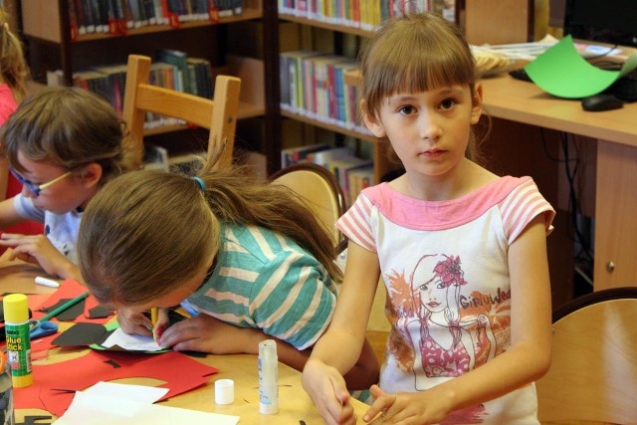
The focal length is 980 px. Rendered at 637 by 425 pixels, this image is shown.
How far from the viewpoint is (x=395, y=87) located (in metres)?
1.38

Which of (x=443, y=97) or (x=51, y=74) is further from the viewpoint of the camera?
(x=51, y=74)

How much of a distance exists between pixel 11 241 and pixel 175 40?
103 inches

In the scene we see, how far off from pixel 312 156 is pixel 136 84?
1.76m

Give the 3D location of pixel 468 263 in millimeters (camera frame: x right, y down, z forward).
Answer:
(218, 74, 1427)

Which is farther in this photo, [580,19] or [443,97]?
[580,19]

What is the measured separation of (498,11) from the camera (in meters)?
3.17

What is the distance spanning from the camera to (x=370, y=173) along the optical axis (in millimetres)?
3990

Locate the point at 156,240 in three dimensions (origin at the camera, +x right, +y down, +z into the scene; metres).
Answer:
(-0.23, 0.04, 1.39)

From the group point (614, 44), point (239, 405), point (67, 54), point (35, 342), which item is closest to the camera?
point (239, 405)

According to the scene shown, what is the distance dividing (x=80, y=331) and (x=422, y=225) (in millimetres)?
594

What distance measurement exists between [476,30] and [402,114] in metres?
1.91

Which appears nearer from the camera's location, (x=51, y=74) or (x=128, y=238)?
(x=128, y=238)

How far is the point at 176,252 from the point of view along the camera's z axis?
1409 millimetres

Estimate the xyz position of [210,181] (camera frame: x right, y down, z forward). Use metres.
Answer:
(-0.18, -0.05, 1.60)

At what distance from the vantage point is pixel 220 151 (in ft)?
5.56

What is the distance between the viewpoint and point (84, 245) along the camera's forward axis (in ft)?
4.64

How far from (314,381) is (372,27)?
261cm

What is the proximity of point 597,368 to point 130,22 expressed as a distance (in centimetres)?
282

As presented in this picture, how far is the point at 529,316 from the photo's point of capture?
1362 millimetres

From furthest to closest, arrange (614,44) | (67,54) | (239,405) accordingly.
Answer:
(67,54) → (614,44) → (239,405)

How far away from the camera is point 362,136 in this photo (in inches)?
153

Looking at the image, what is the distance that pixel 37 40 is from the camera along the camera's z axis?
13.1 feet
